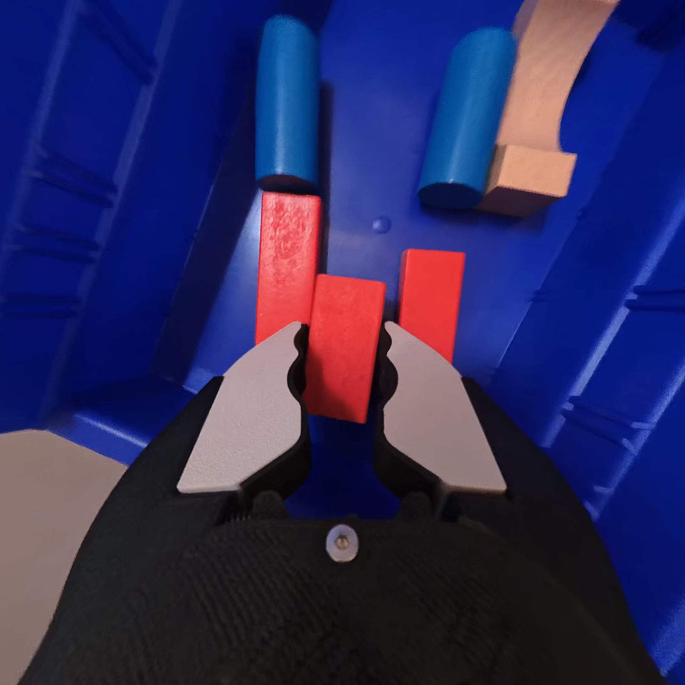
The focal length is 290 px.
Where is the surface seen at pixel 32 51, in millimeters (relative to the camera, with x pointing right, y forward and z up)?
(-81, 75, 76)

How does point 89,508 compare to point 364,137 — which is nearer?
point 364,137

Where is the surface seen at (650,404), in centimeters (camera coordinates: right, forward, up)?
(9.5, 8.9, -1.9)

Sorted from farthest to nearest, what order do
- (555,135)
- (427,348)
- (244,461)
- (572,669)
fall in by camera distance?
(555,135), (427,348), (244,461), (572,669)

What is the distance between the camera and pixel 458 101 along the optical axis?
12.2 cm

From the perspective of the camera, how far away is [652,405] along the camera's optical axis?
0.288ft

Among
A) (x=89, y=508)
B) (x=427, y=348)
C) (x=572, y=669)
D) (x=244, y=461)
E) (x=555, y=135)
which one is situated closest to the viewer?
(x=572, y=669)

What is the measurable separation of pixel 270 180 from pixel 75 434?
14.0 cm

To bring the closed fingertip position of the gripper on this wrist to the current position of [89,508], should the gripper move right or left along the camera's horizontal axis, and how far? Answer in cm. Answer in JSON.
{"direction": "left", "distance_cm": 16.2}

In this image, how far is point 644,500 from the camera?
81 mm

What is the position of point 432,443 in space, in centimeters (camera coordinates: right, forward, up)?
(2.3, 7.2, -2.5)

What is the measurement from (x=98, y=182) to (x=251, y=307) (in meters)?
0.079

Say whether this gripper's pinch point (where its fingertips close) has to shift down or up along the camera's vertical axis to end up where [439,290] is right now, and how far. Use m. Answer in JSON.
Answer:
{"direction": "up", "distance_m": 0.018}

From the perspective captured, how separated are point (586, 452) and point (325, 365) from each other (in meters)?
0.100

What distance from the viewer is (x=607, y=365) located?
10.6cm

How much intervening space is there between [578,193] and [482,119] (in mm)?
72

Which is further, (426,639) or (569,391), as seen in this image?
(569,391)

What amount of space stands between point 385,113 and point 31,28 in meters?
0.131

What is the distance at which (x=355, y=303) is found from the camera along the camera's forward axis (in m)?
0.125

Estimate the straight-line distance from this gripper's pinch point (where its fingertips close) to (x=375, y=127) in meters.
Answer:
0.105

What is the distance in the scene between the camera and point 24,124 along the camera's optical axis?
79 millimetres

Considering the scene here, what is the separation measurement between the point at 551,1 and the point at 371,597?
20.7 centimetres

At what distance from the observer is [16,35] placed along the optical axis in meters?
0.072

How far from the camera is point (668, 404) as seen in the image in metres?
0.085

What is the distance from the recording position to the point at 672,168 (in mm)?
112

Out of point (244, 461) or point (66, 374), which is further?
point (66, 374)

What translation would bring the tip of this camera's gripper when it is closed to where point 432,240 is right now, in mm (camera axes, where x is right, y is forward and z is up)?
(48, 10, 48)
